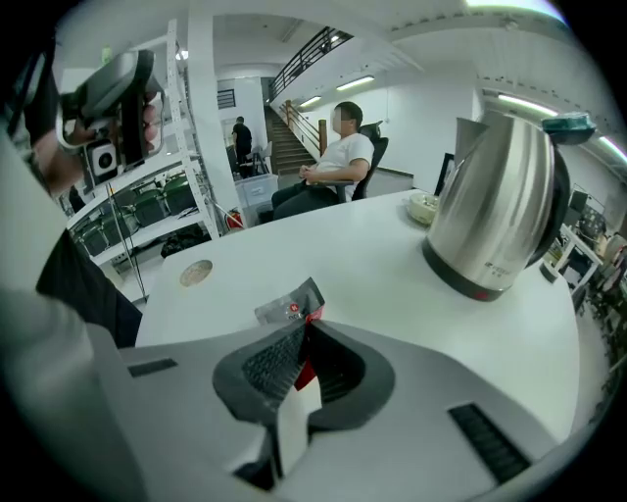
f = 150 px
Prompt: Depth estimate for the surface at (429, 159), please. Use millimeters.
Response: approx. 2336 millimeters

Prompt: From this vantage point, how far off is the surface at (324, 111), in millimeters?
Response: approx. 3754 millimeters

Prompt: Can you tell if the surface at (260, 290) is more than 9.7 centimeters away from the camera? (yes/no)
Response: yes

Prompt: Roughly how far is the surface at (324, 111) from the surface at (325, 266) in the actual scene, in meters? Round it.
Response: approx. 5.70 meters

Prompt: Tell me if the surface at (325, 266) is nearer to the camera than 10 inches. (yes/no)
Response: yes

